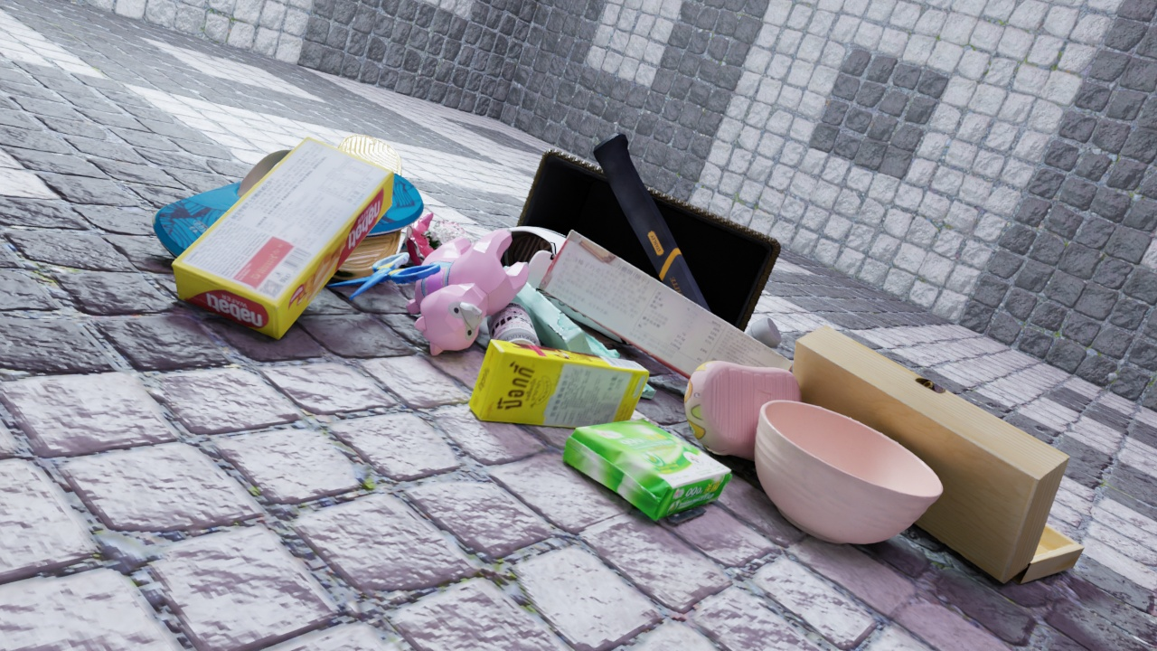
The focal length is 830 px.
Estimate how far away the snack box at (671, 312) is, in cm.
88.8
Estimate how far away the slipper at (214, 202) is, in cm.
81.0
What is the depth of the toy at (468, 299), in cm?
79.4
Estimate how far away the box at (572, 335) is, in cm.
87.2
